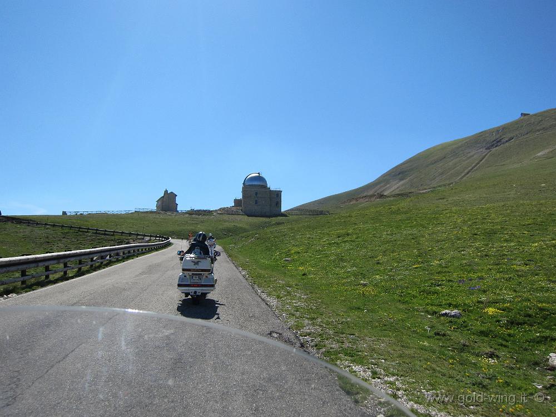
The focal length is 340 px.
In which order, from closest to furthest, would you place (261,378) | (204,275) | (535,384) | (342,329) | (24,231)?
(261,378) < (535,384) < (342,329) < (204,275) < (24,231)

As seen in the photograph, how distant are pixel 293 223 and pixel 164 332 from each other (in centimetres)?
4395

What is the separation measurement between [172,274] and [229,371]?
12.9m

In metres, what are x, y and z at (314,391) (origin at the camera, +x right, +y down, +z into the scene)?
(0.47, 2.37, 4.41)

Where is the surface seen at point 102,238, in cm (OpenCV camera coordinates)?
(-2229, 385, 4331)

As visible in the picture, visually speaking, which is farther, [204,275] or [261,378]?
[204,275]

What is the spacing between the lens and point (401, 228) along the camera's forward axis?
28.1m

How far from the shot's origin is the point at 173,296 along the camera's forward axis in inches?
443

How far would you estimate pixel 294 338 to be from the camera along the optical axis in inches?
275

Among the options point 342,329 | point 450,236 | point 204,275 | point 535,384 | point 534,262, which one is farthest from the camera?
point 450,236

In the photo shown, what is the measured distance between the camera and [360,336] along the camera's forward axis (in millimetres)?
7691

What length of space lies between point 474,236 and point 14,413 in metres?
22.1

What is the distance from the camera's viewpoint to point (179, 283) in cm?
1040

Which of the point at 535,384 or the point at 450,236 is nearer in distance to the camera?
the point at 535,384

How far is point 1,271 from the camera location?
11164 millimetres

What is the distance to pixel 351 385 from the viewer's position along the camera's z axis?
461cm

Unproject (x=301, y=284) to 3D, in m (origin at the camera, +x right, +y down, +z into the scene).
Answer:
(1.09, 3.51, 15.75)

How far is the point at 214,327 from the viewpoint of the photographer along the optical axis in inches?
290

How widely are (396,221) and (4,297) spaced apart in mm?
29779

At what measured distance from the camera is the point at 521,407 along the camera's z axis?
468 centimetres

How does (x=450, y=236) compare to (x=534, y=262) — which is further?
(x=450, y=236)

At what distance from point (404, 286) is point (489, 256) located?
5190 mm

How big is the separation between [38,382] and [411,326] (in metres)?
8.13
